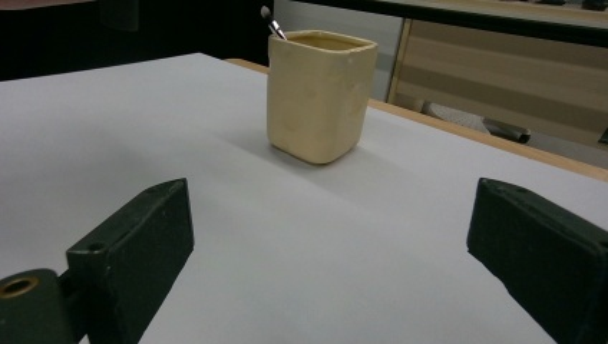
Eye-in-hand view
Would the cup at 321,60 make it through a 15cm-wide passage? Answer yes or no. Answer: yes
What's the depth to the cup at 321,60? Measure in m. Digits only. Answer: 0.247
